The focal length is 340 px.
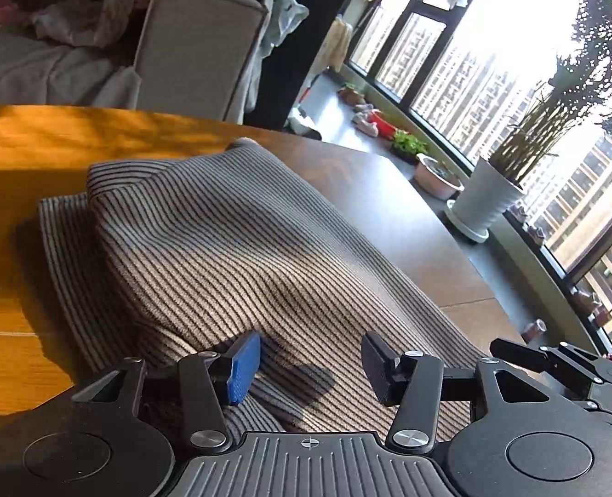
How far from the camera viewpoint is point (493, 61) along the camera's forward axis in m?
2.043

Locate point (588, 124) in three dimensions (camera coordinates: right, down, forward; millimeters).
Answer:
(1693, -759, 1447)

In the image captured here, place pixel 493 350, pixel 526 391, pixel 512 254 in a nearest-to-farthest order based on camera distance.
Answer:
pixel 526 391, pixel 493 350, pixel 512 254

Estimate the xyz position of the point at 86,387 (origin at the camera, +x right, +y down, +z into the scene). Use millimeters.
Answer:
(-58, 36, 71)

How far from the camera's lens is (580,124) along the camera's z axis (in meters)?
1.338

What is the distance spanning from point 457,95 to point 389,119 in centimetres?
62.7

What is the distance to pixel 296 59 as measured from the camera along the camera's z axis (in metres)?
1.189

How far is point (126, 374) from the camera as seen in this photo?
80 millimetres

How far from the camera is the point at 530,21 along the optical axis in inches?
65.92

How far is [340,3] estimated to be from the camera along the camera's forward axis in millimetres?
1074

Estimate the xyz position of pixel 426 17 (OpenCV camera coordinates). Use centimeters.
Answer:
(111.7, -216.6, 254.6)

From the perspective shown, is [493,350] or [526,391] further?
[493,350]

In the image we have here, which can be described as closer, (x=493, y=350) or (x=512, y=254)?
(x=493, y=350)

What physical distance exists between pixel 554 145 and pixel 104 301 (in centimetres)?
208.4

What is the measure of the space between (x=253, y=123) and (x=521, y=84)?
6.293 feet

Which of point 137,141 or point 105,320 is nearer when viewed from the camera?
point 105,320

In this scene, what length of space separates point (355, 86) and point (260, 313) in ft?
11.734

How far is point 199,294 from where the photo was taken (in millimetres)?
141

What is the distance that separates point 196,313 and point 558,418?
0.129 metres

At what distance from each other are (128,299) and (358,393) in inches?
4.33

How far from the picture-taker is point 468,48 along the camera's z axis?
7.260 ft

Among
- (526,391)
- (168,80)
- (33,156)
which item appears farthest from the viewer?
(168,80)

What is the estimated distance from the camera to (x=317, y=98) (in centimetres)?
265.6
